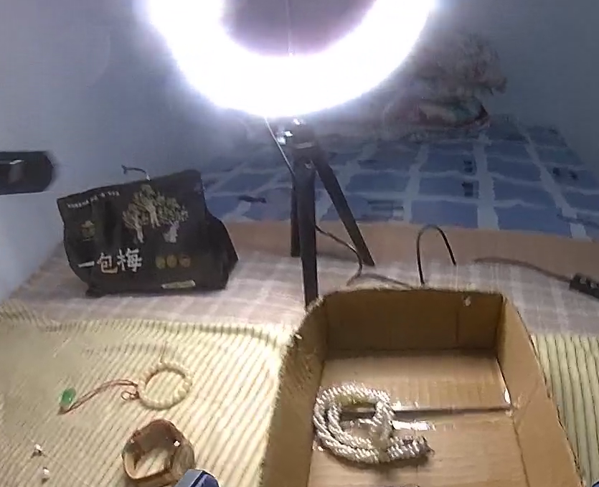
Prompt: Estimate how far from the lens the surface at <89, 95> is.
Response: 80.7 centimeters.

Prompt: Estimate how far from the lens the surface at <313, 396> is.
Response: 33.4 centimeters.

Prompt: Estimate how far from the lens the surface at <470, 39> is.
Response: 102.0 centimeters.

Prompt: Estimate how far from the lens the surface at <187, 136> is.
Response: 114.5 centimeters.

